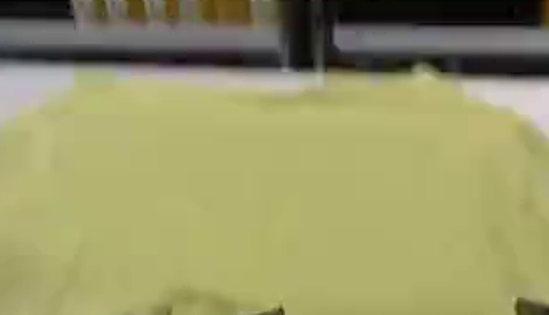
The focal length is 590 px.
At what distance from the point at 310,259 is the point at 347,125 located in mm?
166

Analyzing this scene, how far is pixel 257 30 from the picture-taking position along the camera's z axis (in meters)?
0.969

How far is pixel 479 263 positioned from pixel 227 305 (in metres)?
0.135

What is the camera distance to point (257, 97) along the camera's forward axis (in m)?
0.516

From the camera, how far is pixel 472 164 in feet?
1.297

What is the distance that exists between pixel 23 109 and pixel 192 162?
0.591 feet

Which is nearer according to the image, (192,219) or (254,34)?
(192,219)

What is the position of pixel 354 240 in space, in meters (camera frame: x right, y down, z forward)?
(0.046, 0.047, 0.331)

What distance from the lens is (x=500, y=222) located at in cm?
33.3

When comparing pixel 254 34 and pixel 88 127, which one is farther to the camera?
pixel 254 34

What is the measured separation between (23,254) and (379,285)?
0.197m

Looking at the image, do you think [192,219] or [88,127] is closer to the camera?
[192,219]

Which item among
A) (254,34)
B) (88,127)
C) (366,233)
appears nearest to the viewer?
(366,233)

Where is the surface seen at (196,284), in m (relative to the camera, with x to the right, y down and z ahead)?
(-0.039, 0.066, 0.313)

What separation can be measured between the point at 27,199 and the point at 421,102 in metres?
0.303

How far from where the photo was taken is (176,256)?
33.5 centimetres

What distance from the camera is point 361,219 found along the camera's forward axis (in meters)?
0.347

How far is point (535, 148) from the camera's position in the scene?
40.8 centimetres

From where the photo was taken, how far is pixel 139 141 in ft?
1.512

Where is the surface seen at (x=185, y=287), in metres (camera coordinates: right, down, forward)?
(-0.044, 0.067, 0.311)

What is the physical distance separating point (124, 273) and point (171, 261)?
0.024 meters

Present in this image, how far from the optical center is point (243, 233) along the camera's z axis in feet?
1.147

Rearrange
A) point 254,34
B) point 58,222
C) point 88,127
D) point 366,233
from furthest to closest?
1. point 254,34
2. point 88,127
3. point 58,222
4. point 366,233
